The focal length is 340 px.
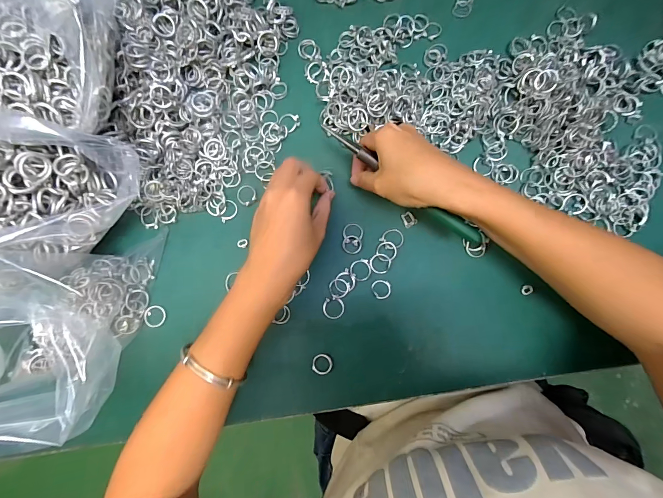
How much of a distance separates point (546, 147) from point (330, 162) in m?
0.225

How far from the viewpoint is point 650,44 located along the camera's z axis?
37.1 cm

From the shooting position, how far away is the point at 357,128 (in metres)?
0.357

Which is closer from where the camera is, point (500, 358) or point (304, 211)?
point (304, 211)

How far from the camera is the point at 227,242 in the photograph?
36.8 cm

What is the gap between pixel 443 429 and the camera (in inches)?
10.75

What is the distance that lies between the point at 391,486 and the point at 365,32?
428mm

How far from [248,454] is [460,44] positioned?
1189 millimetres

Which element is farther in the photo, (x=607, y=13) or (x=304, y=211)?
(x=607, y=13)

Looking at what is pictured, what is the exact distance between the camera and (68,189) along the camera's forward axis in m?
0.306

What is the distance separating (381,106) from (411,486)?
1.061ft

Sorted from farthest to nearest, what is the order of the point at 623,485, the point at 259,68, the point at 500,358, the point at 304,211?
the point at 259,68, the point at 500,358, the point at 304,211, the point at 623,485

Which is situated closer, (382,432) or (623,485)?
(623,485)

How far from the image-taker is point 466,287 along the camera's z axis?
0.351 metres

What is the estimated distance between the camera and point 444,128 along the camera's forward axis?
36.3cm

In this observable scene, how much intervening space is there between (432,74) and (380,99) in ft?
0.275

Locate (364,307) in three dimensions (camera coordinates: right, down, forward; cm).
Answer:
(3.4, 6.1, 34.9)

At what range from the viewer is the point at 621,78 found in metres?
0.362

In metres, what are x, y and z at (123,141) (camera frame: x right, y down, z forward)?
(-0.222, -0.115, 0.359)

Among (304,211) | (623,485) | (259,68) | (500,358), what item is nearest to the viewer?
(623,485)

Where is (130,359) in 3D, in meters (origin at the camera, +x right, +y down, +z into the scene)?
(-0.209, 0.115, 0.349)

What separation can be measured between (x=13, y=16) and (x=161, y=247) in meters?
0.230

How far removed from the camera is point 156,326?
357 millimetres
